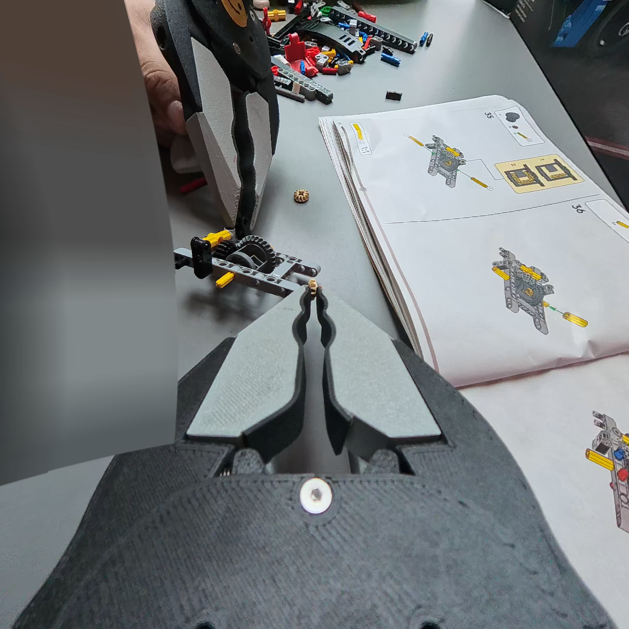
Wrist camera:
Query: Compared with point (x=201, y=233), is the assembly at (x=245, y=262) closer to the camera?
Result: yes
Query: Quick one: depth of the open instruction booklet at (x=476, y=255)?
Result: 18.6 centimetres
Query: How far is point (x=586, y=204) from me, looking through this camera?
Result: 20.5 centimetres
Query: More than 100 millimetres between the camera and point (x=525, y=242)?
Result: yes
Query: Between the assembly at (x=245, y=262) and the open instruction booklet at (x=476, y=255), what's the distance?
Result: 15.9 centimetres
